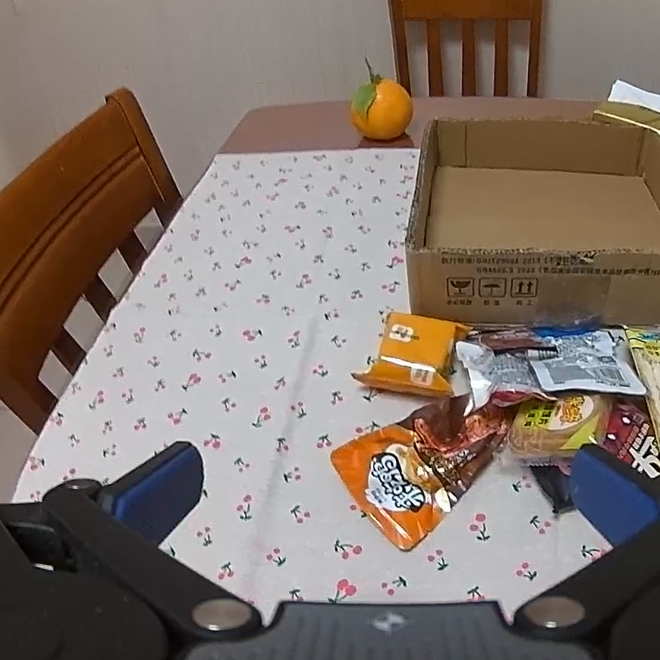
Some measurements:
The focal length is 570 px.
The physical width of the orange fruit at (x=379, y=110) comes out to 3.0 inches.
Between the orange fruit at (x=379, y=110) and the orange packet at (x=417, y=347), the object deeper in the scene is the orange fruit.
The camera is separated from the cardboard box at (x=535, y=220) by 21.2 inches.
